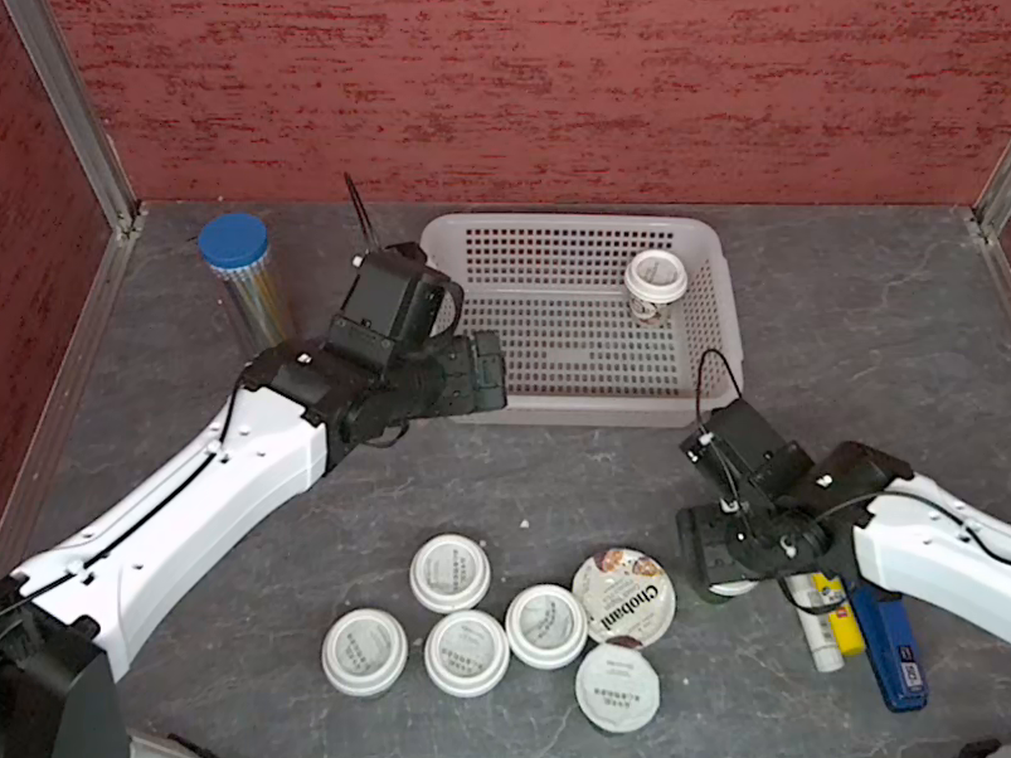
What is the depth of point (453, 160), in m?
1.218
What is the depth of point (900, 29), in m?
1.057
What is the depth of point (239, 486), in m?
0.514
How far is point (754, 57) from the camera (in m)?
1.084
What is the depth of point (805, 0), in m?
1.026
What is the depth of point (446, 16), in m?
1.042
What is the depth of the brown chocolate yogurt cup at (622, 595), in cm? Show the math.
Endpoints: (622, 545), (622, 645)
True size ~ 8.9 cm
Size in pixels = 645 - 545 = 100 px
Focal length ~ 910 px
Distance = focal length * true size / size in pixels = 910 * 8.9 / 100 = 81.0 cm
